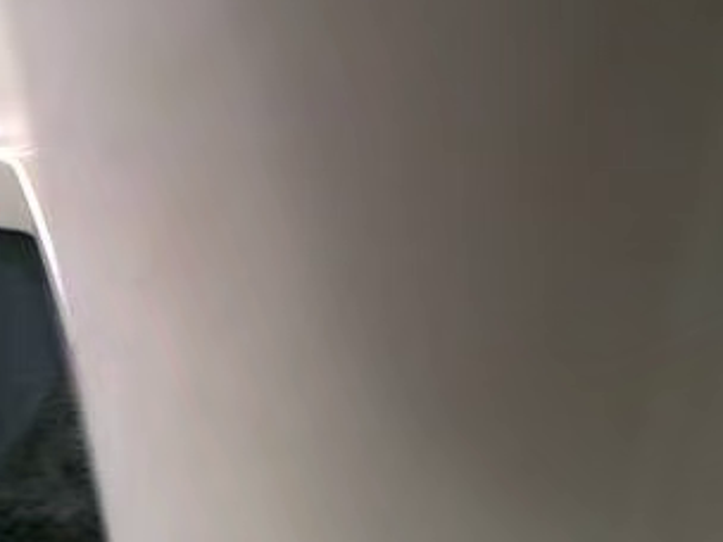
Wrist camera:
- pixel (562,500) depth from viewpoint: 2 in.
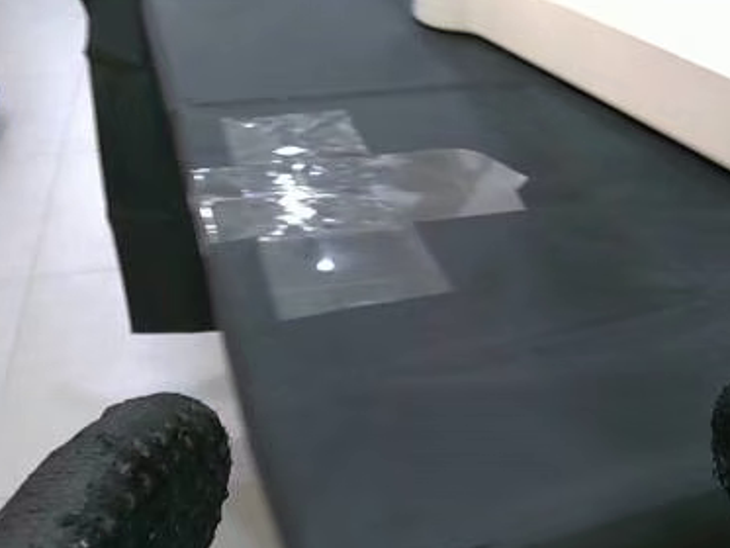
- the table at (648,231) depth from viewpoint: 12 in.
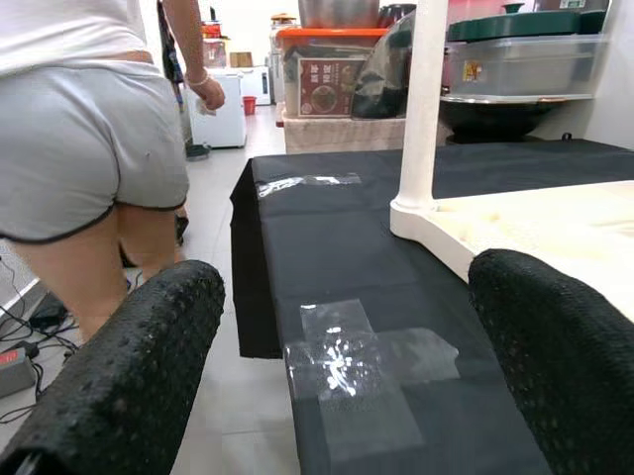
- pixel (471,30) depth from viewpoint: 40 in.
